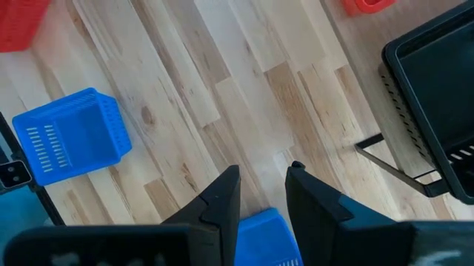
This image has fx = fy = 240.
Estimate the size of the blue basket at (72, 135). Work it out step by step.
Actual span ≈ 15.4 cm
Opposite edges: (26, 154), (121, 118)
Span in the image = √((121 - 26)² + (154 - 118)²) = 102 px
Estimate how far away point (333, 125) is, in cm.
35.3
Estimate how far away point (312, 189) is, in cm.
7.9
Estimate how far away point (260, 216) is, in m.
0.36
